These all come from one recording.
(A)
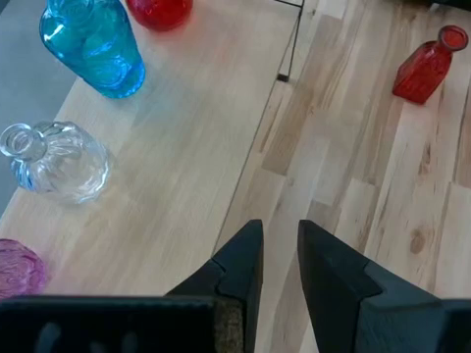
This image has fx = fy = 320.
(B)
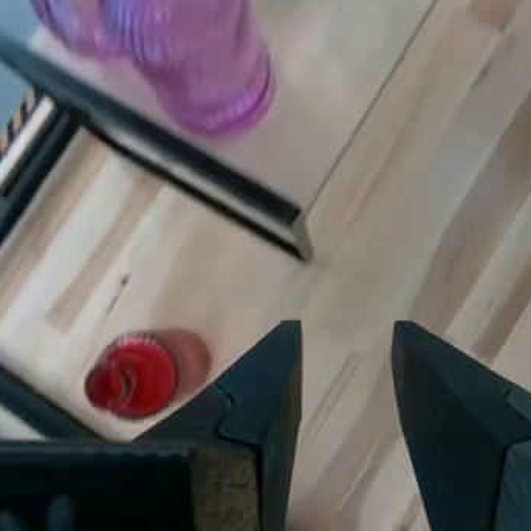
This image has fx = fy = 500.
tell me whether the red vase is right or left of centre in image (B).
Left.
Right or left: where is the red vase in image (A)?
Right.
